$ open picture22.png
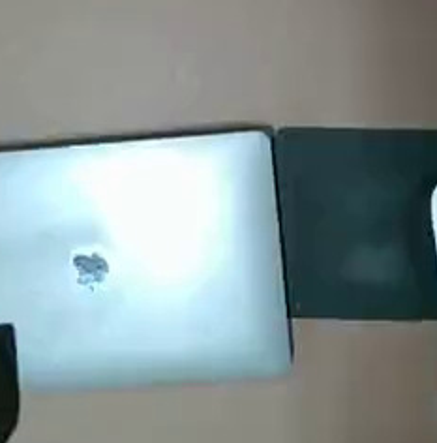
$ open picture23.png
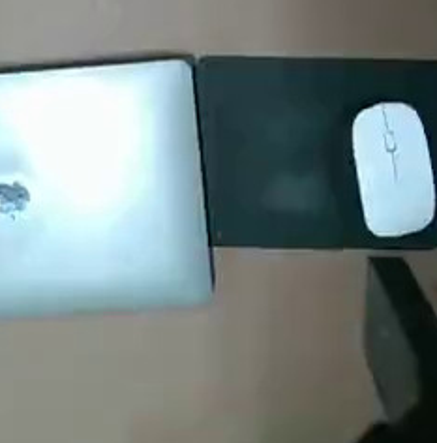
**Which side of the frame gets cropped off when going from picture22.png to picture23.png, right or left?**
Left.

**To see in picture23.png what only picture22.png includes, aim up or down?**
Up.

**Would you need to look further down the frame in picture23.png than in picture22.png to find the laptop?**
No.

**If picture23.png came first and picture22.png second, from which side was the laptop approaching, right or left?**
Left.

